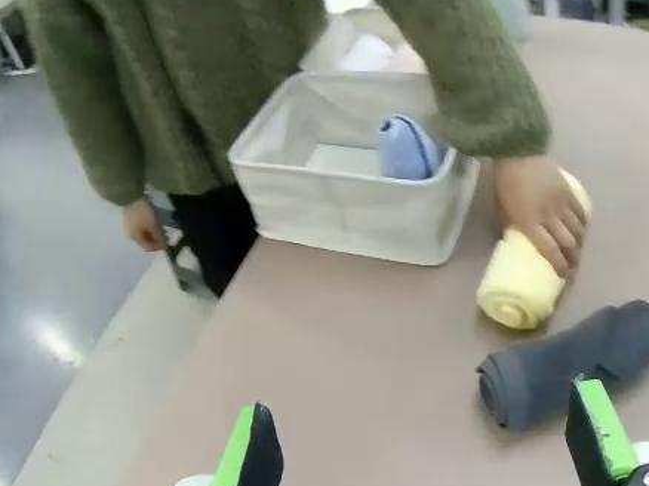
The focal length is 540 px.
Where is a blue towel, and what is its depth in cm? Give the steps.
Location: (412, 157)
Endpoints: (411, 120), (411, 180)
Apparent size = 180 - 120 = 60 px
Real size ≈ 6.8 cm
Distance from the camera = focal length × real size / apparent size = 540 × 6.8 / 60 = 61.2 cm
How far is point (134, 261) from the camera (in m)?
2.05
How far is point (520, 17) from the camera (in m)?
1.00
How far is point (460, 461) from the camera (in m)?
0.51
